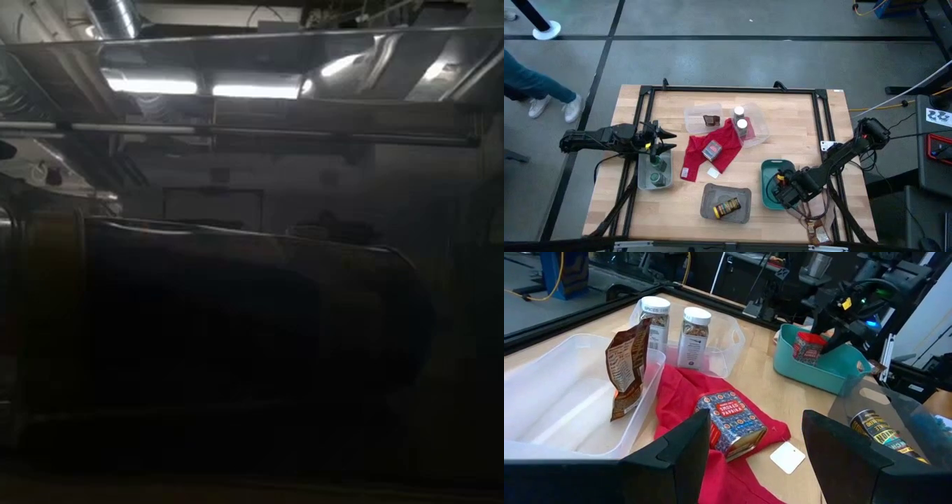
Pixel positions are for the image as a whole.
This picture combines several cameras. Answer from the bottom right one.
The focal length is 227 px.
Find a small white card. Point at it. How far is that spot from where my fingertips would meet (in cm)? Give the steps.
Where the fingertips would meet: pixel (750, 420), depth ≈ 11.0 cm
Small white card: pixel (787, 458), depth ≈ 31.9 cm
Ahead = object depth - fingertip depth = 31.9 - 11.0 = 20.9 cm
Right of the fingertips ≈ 7.1 cm
Down from the fingertips ≈ 9.1 cm
Total distance = √(ahead² + right² + down²) = √(20.9² + 7.1² + 9.1²) = 23.9 cm
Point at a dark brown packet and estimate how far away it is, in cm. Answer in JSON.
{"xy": [629, 367], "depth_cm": 28.0}
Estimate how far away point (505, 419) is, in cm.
23.1
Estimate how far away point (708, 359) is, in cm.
40.6
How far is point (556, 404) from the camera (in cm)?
28.7
